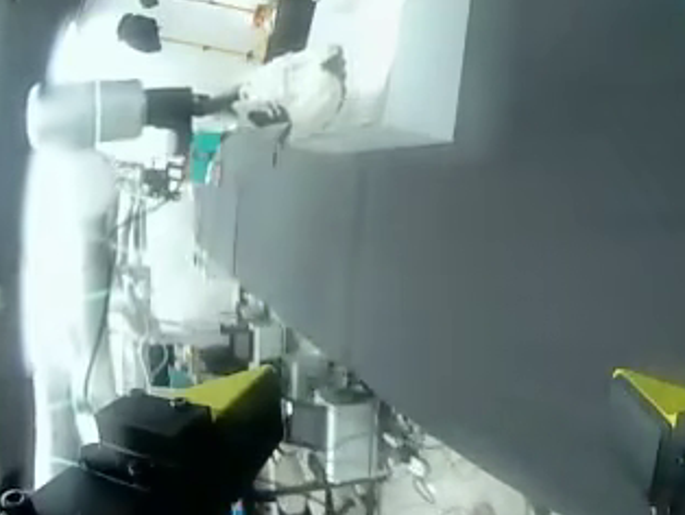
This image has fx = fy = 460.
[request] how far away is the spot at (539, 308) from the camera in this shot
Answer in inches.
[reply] 15.5 in
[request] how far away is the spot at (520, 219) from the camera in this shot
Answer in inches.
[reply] 16.6 in
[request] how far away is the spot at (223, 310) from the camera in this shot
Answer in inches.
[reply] 173.1 in
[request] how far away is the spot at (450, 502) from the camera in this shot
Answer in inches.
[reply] 67.0 in
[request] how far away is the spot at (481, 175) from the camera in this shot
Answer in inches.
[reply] 18.9 in
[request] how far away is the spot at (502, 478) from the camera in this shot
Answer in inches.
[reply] 16.8 in
